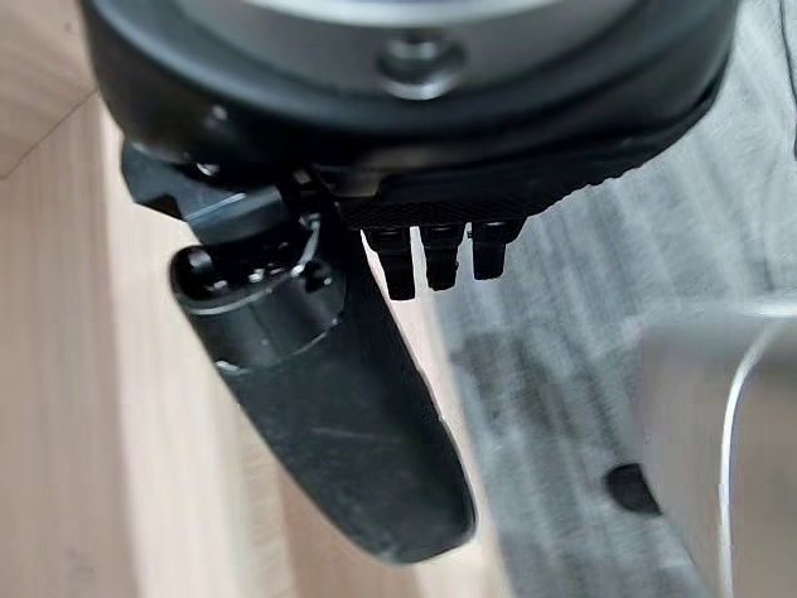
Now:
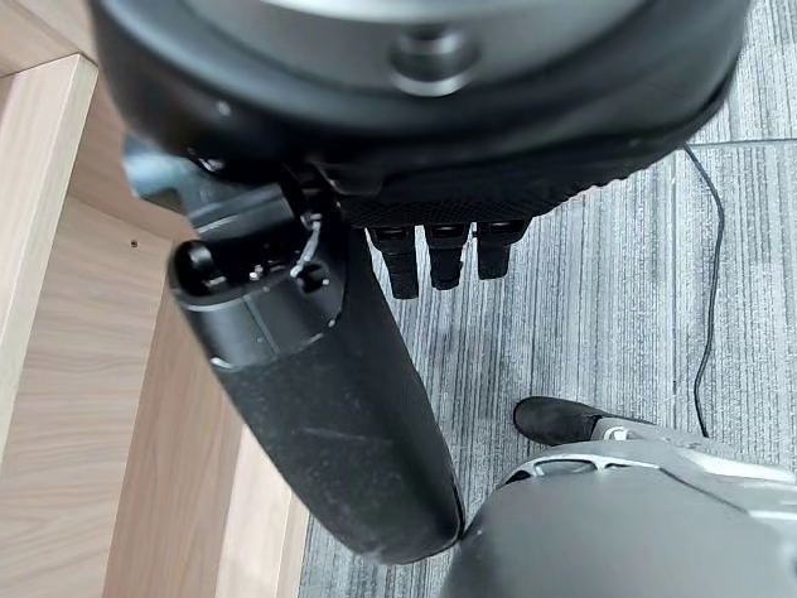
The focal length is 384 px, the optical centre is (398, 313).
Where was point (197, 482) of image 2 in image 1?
hidden
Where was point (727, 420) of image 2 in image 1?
out of view
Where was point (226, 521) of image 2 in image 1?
hidden
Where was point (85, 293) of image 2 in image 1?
hidden
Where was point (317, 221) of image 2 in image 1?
on the gripper
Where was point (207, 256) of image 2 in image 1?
on the gripper
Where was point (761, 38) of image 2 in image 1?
out of view
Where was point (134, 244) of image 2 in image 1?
hidden
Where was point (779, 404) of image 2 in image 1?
out of view
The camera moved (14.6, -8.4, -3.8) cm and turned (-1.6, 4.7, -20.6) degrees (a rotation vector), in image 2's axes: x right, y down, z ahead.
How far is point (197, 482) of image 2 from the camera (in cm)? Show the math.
Same point in image 1: hidden, so can't triangulate
Estimated depth ≈ 60.0 cm
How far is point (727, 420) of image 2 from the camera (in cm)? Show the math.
Same point in image 1: out of view, so can't triangulate
Estimated depth ≈ 48.8 cm
